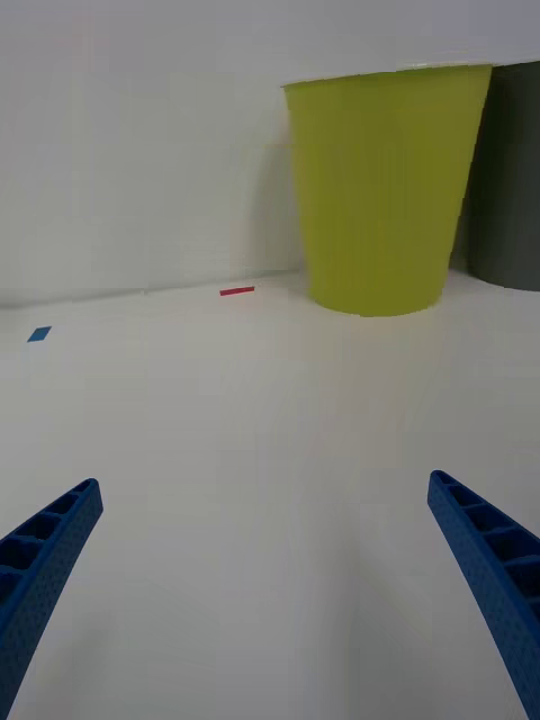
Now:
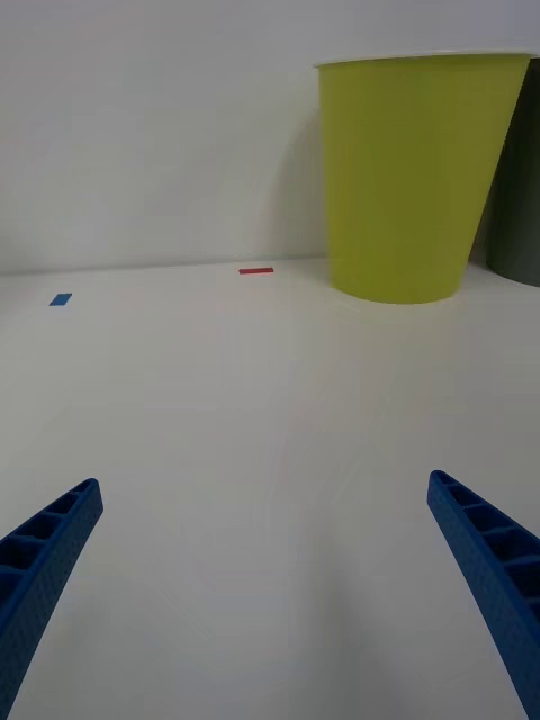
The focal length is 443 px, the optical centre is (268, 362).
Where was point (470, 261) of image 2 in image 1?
[450, 268]
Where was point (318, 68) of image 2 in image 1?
[285, 88]
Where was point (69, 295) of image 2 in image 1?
[48, 328]
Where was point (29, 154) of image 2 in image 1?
out of view
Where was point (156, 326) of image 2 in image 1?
[138, 355]
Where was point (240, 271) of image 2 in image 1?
[221, 292]
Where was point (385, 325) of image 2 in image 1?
[370, 339]
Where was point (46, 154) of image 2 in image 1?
[17, 188]
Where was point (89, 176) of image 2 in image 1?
[62, 206]
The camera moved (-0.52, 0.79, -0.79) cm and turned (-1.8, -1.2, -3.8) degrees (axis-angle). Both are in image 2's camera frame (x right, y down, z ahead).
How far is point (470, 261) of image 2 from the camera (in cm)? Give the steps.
Same point in image 1: (450, 268)
Lens distortion: small
Without the rotation = (450, 268) rotated by (1.8, 1.2, 3.8) degrees = (469, 265)
Parallax in y = 265 - 261 = 4 px, too small to triangulate
Depth ≈ 60.0 cm
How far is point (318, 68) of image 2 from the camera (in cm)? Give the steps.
Same point in image 1: (285, 88)
Lens distortion: small
Without the rotation = (285, 88) rotated by (1.8, 1.2, 3.8) degrees = (314, 70)
Parallax in x = 314 - 318 = -4 px, too small to triangulate
Depth ≈ 42.5 cm
